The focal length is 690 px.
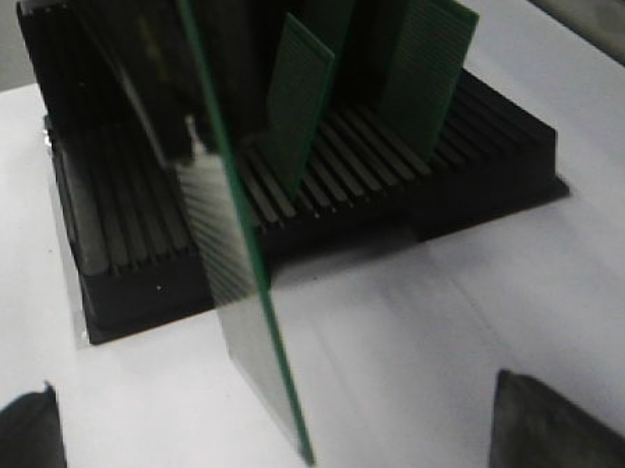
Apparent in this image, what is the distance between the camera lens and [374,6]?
0.453 metres

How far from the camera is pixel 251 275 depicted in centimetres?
12.2

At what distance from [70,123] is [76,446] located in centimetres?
21.7

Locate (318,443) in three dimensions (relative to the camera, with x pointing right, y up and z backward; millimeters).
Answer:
(3, -89, -291)

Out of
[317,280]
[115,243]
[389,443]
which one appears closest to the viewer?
[389,443]

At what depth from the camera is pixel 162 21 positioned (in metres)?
0.096

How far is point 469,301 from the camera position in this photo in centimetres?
34.5

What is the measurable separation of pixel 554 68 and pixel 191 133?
17.29 inches

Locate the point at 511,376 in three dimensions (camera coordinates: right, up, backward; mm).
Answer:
(32, -23, -114)

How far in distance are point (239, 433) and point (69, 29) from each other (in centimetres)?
25.2

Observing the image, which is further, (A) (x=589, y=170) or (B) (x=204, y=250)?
(A) (x=589, y=170)

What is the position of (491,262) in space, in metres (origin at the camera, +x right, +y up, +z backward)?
(0.092, -0.015, -0.363)

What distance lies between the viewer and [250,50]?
0.101 m

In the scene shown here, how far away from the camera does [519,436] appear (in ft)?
0.346

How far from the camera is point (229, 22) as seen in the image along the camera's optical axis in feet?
0.330

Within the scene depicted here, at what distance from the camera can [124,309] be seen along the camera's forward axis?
328 millimetres

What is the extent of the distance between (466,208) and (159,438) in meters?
0.199

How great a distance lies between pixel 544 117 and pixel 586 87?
0.047 meters

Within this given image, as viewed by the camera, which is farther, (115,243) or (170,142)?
(115,243)

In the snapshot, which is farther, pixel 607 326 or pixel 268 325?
pixel 607 326

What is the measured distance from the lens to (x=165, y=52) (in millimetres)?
98

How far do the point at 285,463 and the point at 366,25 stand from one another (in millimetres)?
290

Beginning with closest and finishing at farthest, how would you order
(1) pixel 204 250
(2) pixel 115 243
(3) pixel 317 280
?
(1) pixel 204 250
(2) pixel 115 243
(3) pixel 317 280
